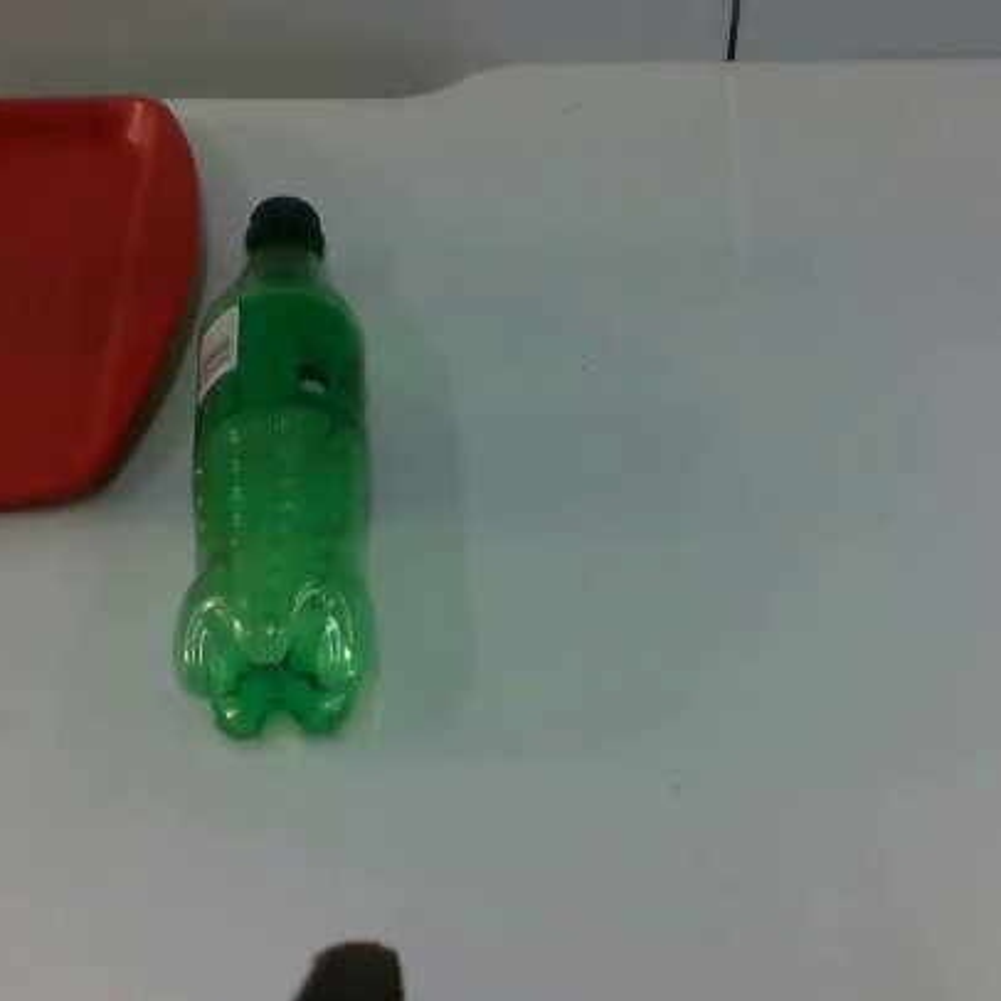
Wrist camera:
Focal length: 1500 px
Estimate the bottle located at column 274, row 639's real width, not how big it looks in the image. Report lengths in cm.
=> About 5.8 centimetres across.
